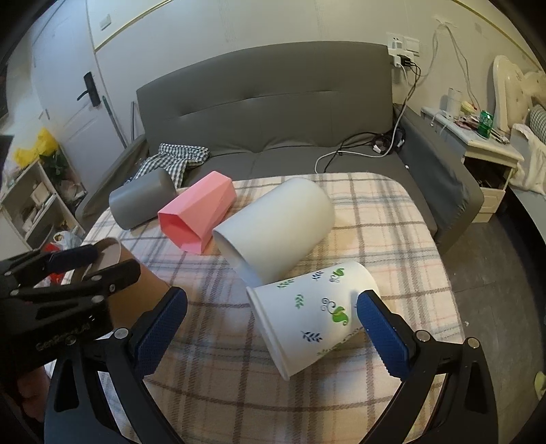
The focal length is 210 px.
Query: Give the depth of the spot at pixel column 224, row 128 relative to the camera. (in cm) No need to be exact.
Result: Roughly 81 centimetres.
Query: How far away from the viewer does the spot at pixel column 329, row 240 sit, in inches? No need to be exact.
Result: Roughly 9 inches.
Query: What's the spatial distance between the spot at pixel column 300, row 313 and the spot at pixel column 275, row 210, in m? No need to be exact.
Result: Roughly 0.09 metres.
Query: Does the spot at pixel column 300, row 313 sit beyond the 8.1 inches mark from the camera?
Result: no
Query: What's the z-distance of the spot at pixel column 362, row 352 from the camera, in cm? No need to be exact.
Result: 14 centimetres.
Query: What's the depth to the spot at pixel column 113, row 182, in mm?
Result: About 730 millimetres from the camera.
